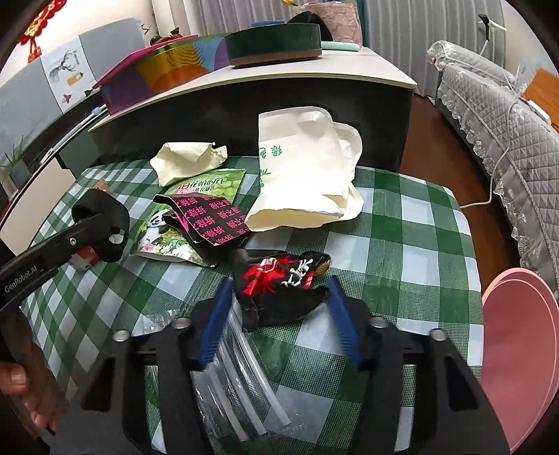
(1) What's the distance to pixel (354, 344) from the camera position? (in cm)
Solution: 6.9 cm.
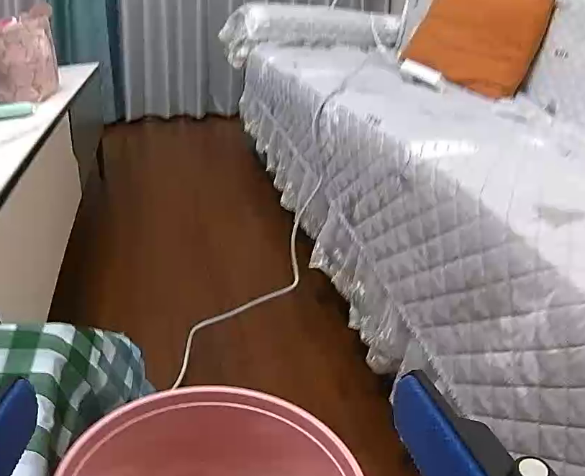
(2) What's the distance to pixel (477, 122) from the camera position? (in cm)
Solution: 78.0 cm.
